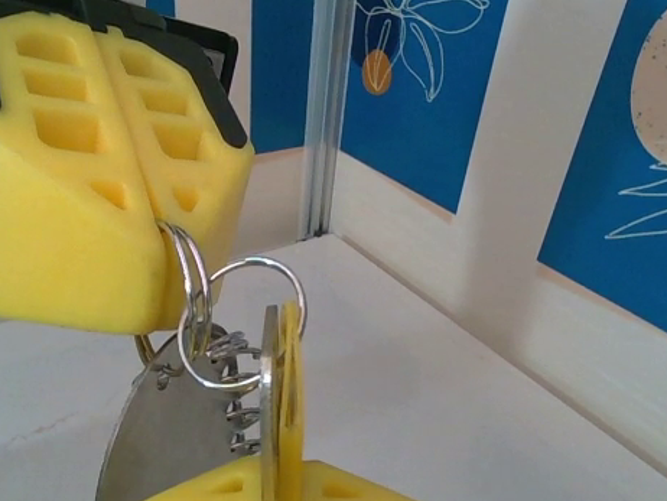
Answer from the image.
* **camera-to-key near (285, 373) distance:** 72 millimetres
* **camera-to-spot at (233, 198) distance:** 101 millimetres
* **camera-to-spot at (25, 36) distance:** 98 millimetres
